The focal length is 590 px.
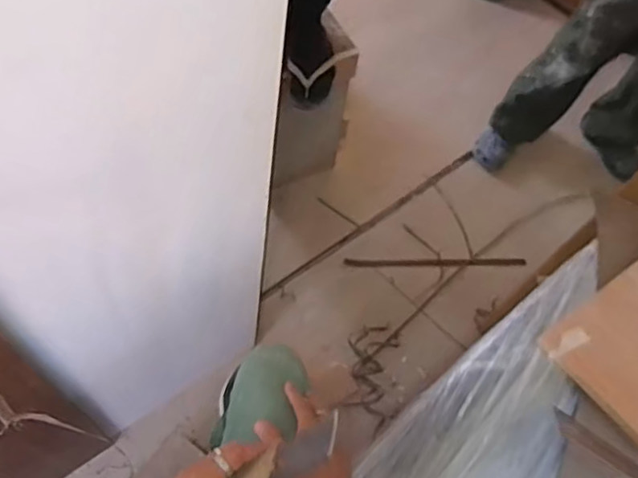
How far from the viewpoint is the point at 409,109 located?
2402mm

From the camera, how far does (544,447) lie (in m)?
0.809

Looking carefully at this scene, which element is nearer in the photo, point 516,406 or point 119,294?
point 516,406

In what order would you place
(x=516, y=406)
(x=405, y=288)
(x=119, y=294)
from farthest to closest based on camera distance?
(x=405, y=288) → (x=119, y=294) → (x=516, y=406)

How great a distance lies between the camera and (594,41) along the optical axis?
151.2 centimetres

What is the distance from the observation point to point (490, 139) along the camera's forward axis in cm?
190.3

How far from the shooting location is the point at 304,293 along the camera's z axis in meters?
1.578

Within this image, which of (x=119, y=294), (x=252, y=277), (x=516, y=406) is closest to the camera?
(x=516, y=406)

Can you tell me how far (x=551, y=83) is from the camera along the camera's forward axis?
165.3cm

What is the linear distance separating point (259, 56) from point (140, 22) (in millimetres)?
152

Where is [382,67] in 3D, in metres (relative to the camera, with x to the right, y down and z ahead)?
(0.223, -0.653, 2.447)

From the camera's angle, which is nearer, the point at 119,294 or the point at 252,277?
the point at 119,294

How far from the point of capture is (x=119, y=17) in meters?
0.521

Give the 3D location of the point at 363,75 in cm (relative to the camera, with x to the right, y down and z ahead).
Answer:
(15.2, -63.2, 248.1)

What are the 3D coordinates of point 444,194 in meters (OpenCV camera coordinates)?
(0.364, -0.127, 1.906)

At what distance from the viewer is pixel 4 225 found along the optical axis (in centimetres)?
60.1

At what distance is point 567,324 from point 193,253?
533 millimetres

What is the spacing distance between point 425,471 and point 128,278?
1.605 ft

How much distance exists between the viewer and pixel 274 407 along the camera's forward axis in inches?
27.83

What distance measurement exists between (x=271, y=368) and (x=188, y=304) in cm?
33.3

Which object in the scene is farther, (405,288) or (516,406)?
(405,288)

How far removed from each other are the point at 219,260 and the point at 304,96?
21.45 inches

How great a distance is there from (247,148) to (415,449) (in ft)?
1.421
